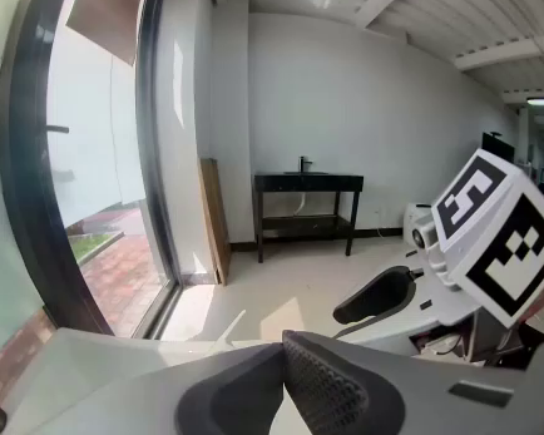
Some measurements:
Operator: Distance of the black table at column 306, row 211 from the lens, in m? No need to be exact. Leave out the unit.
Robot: 2.2
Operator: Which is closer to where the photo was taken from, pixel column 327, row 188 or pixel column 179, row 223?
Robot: pixel column 179, row 223
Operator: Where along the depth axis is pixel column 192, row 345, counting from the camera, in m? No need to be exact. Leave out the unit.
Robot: 0.4
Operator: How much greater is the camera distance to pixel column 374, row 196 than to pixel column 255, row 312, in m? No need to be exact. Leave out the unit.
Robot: 1.1
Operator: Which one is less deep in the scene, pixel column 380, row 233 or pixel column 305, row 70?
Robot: pixel column 305, row 70
